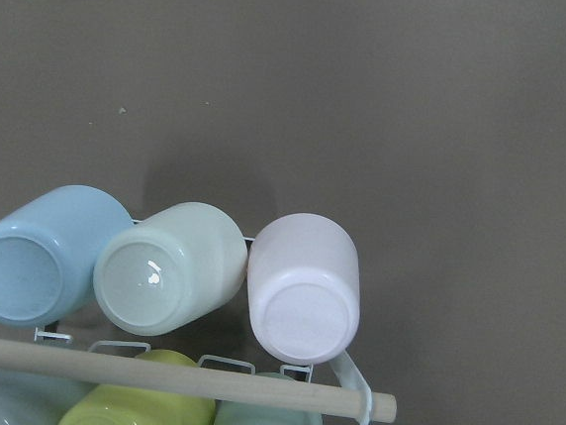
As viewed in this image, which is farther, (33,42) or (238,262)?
(33,42)

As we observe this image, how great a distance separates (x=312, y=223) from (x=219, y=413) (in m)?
0.130

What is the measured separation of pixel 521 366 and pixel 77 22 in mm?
492

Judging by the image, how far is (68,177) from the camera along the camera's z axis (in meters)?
0.383

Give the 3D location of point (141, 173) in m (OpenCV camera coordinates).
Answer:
(-0.120, -0.033, 0.389)

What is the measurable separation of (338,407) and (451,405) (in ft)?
0.779

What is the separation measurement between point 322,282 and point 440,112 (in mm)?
249

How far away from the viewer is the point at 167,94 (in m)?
0.392

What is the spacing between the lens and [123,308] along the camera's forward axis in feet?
0.761

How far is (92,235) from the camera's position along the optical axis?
250mm

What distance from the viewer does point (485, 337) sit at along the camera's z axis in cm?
41.6

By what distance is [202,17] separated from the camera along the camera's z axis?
394mm

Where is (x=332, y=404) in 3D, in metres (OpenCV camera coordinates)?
(0.024, 0.094, 0.225)

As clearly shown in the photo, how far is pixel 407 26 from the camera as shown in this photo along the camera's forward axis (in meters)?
0.411

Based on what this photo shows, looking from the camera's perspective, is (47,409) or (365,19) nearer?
(47,409)

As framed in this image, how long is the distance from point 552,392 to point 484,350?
77 mm

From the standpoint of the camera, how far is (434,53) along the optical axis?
0.413 metres

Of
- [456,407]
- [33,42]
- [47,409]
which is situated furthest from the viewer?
[456,407]

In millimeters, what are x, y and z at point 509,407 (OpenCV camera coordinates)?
(205, 177, 418)

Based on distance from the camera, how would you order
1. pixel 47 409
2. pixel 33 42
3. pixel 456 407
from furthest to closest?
pixel 456 407 → pixel 33 42 → pixel 47 409

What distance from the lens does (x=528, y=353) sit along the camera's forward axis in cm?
42.0

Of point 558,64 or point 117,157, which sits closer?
point 117,157

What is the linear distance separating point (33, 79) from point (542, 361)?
20.09 inches
